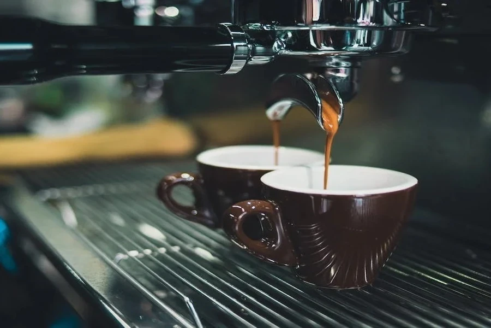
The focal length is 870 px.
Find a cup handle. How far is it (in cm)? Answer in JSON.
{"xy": [265, 244], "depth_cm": 37.3}
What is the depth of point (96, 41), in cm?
33.5
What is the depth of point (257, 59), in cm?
36.8
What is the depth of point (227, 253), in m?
0.42
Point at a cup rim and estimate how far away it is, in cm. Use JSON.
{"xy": [328, 192], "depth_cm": 35.5}
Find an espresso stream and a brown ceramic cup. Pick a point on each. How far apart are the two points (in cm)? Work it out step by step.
Espresso stream: pixel (330, 134), depth ≈ 37.7 cm
Brown ceramic cup: pixel (326, 222), depth ≈ 35.7 cm
Gap across the image ≈ 3.7 cm
Depth gap = 37.7 - 35.7 = 2.0 cm
Distance = sqrt(gap across the image^2 + depth gap^2) = sqrt(3.7^2 + 2.0^2) = 4.2 cm
